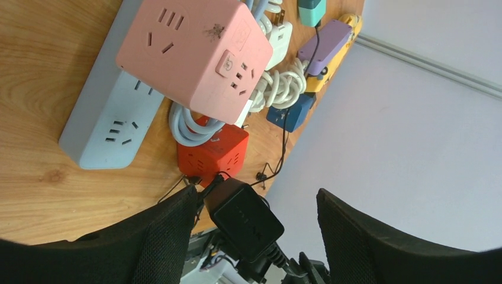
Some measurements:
**Question:** Bucketing x into two bins where bin 0 is the left half, which does the pale grey power strip fall in, column 1 or column 0?
**Answer:** Column 0

**Question:** In this photo, which way should my eyes move to go from the plug to the pale grey power strip, left or right?
**Answer:** Left

**Question:** Does `assert z(the pink socket cube at pixel (196, 53)) >= z(the red socket cube at pixel (214, 151))` pass, with z the distance along the camera's optical axis?
**Answer:** No

